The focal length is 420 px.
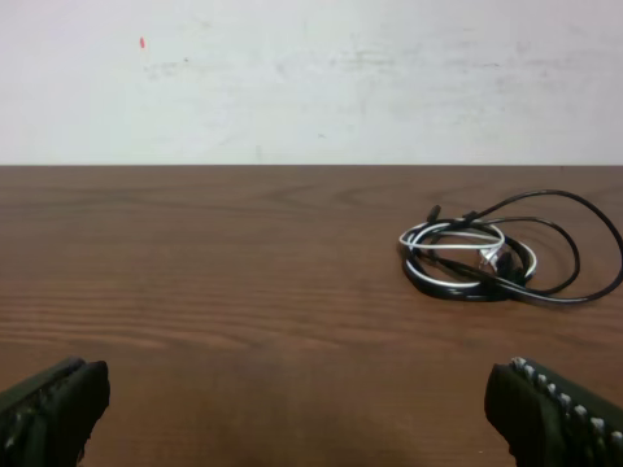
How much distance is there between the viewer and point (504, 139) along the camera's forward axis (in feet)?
1.91

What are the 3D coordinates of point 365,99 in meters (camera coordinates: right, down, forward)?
(0.070, -0.175, 0.551)

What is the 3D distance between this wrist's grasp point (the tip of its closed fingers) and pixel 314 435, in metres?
0.18

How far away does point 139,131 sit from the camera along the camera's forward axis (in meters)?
0.57

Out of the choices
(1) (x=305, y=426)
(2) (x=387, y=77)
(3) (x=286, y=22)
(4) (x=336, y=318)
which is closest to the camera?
(1) (x=305, y=426)

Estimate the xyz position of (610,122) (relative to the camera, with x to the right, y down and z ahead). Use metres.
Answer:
(0.403, -0.150, 0.574)

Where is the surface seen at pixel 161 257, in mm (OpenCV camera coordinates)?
(-148, 24, 412)

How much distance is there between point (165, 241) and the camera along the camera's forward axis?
434 mm

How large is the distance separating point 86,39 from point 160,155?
0.538 ft

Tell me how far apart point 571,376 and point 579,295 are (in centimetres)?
10.2

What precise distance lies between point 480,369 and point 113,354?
267 millimetres

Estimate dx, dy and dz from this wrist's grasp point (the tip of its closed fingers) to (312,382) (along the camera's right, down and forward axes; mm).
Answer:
(4, 68, 195)

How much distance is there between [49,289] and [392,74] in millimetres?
452

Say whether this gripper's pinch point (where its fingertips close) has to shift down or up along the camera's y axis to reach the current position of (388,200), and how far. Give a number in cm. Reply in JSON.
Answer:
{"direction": "up", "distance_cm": 7.4}

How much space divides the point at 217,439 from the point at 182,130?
429mm

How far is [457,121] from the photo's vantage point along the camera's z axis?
0.57 metres

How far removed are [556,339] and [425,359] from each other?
0.11 metres

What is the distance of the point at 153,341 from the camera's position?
31.9 cm

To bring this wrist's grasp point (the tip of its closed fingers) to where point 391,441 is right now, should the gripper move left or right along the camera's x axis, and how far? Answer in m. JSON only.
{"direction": "right", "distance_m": 0.051}

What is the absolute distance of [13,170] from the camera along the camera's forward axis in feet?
1.91

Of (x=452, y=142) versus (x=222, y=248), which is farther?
(x=452, y=142)

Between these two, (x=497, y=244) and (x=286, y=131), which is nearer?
(x=497, y=244)

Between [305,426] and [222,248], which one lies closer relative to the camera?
[305,426]

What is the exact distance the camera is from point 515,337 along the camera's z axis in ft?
1.08

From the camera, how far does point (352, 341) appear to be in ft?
1.06

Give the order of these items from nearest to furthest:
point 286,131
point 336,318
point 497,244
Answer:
1. point 336,318
2. point 497,244
3. point 286,131

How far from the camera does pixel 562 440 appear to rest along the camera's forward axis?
0.246ft
